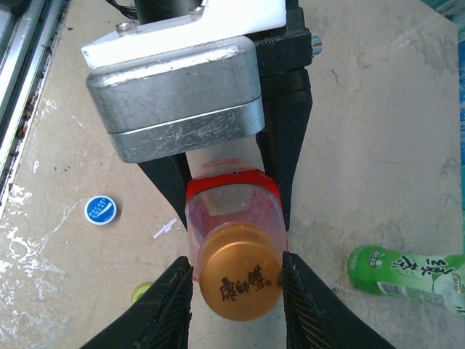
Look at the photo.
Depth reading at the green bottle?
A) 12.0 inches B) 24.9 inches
A)

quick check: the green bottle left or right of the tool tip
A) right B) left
A)

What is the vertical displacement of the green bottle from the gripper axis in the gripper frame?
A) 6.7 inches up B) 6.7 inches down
B)

